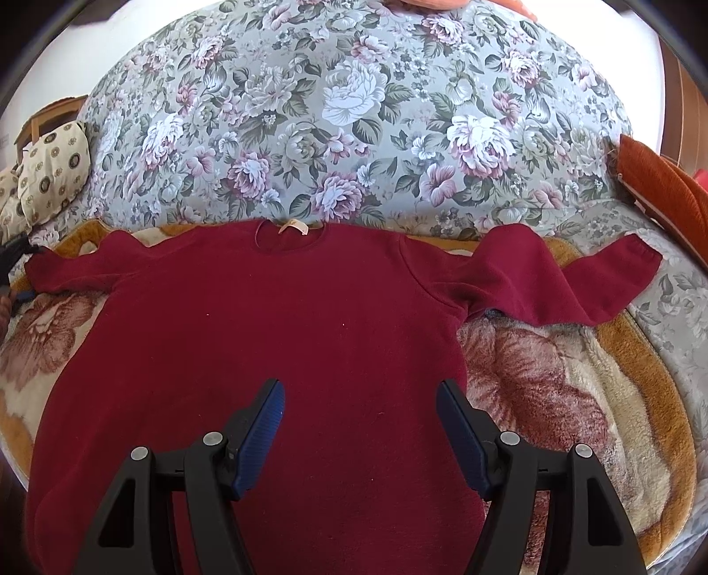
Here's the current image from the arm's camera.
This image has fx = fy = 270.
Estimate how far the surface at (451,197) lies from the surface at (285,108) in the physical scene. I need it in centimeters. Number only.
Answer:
30.7
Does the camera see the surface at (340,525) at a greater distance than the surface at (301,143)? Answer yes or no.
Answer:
No
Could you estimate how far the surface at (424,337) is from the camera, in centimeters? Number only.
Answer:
20.0
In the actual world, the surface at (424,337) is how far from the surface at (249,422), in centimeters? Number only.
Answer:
14.7
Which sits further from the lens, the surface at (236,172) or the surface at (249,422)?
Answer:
surface at (236,172)
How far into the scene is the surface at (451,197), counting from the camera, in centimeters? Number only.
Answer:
37.1
